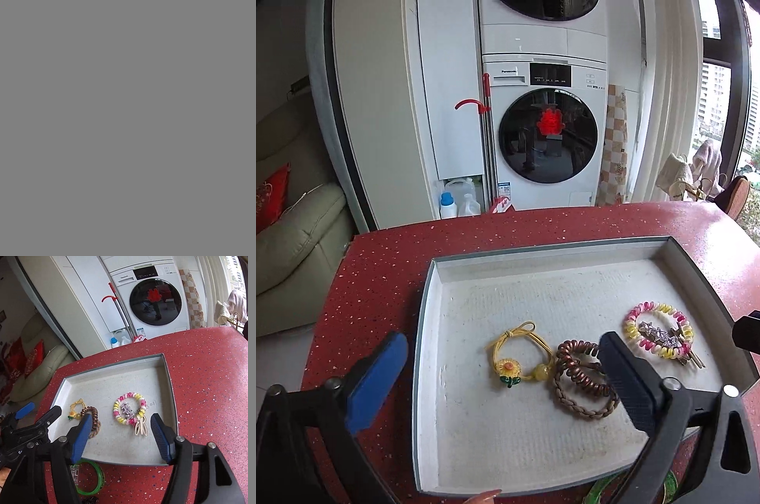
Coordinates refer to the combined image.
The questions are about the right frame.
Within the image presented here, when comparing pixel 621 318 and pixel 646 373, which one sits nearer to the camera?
pixel 646 373

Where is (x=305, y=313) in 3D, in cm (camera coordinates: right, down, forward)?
(-77.1, 22.4, 64.3)

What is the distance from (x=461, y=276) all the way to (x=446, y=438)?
0.535 ft

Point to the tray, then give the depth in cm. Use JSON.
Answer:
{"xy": [437, 271], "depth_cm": 24.1}

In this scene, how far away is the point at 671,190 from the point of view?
728 mm

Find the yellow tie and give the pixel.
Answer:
[519,358]

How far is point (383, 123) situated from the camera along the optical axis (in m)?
0.650

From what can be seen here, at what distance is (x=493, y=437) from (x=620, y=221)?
1.098ft

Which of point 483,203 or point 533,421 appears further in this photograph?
point 483,203

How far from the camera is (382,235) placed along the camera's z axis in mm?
340

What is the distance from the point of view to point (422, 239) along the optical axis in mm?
326

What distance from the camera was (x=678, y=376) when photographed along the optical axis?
153 millimetres

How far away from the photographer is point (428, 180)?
2.759ft

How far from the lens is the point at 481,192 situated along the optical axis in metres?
1.208

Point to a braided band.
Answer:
[581,406]

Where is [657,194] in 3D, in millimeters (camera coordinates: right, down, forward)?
(779, -308, 1050)

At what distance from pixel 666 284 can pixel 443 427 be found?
274 millimetres

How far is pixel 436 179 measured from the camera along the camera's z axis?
3.531 ft

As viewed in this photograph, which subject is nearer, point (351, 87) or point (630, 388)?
point (630, 388)

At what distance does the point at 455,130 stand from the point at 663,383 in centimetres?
116.1
